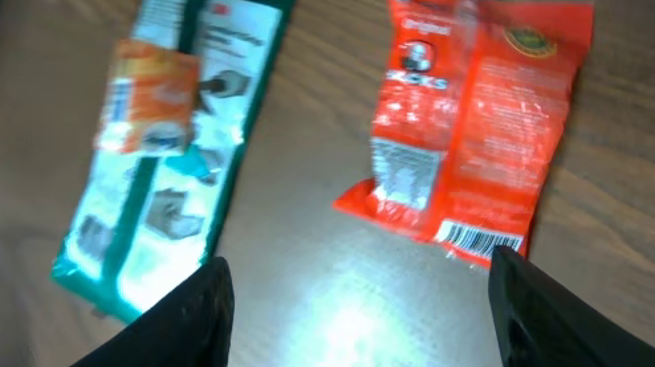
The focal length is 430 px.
Sideways adjustment for the packet at x=488, y=53?
[A] right: 0.069 metres
[B] left: 0.069 metres
-> [A] right: 0.069 metres
How far forward, along the gripper's axis, is the packet at x=488, y=53 from the tips of the jaws?
[A] 0.144 metres
[B] 0.072 metres
[C] 0.036 metres
[D] 0.287 metres
-> [A] 0.144 metres
